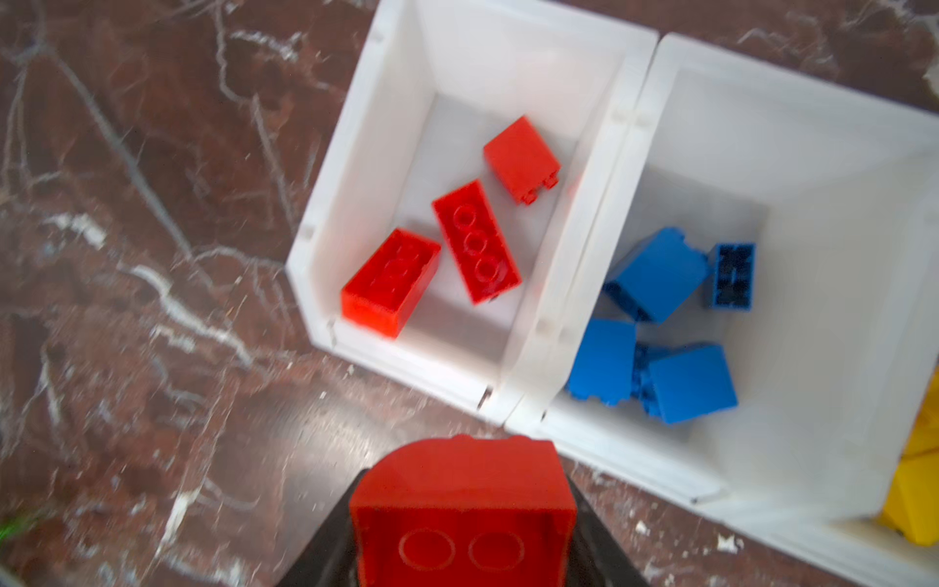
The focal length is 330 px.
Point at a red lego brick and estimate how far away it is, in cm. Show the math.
Location: (464, 213)
Edge pixels: (454, 191), (498, 294)
Apparent size = √((498 − 454)² + (294 − 191)²) = 112 px
Physical size ≈ 6.3 cm
Depth = focal length × physical size / apparent size = 330 × 6.3 / 112 = 18.6 cm
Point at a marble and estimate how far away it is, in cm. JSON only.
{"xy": [190, 435], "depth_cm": 23.7}
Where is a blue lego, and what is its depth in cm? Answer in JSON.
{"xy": [663, 270], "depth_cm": 17.4}
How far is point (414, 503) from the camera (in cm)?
7.1
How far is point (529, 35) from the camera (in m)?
0.15
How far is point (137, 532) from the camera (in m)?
0.24
